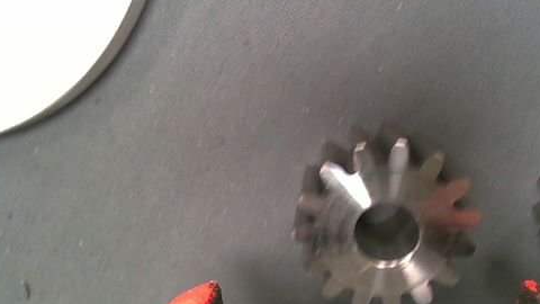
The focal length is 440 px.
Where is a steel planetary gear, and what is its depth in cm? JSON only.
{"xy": [380, 223], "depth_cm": 11.3}
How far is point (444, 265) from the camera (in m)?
0.099
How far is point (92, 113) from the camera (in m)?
0.114
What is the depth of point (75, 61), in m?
0.104
